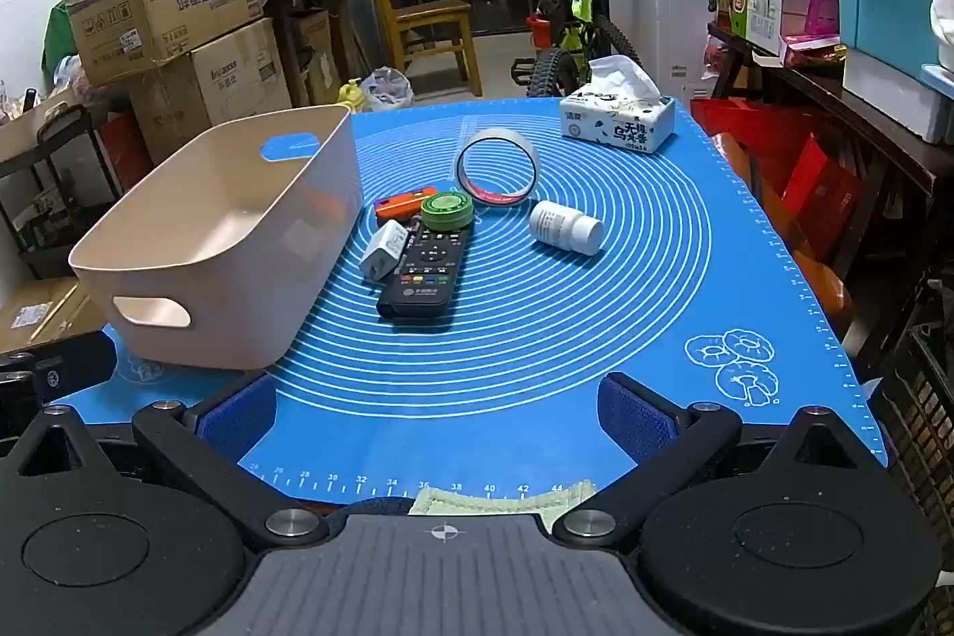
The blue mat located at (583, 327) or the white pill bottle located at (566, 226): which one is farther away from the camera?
The white pill bottle

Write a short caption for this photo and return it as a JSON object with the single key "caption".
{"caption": "A gripper reaches toward a blue mat holding a bin, a remote and other small household items"}

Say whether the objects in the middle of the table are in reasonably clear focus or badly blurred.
Reasonably clear focus

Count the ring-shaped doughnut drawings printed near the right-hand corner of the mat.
Three

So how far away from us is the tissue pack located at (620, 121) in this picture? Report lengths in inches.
22.9 inches

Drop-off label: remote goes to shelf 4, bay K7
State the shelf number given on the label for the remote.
Shelf 4

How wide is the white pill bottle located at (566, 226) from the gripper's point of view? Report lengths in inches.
1.5 inches

